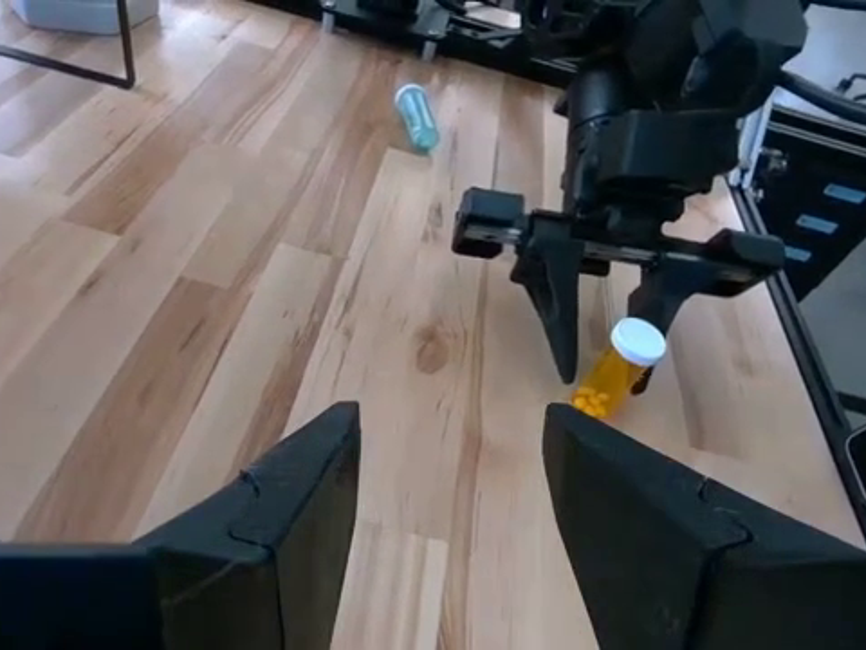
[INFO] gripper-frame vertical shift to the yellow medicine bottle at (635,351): 53 millimetres down
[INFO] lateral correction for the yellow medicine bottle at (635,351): 101 millimetres to the right
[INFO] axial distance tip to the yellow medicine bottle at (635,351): 172 millimetres
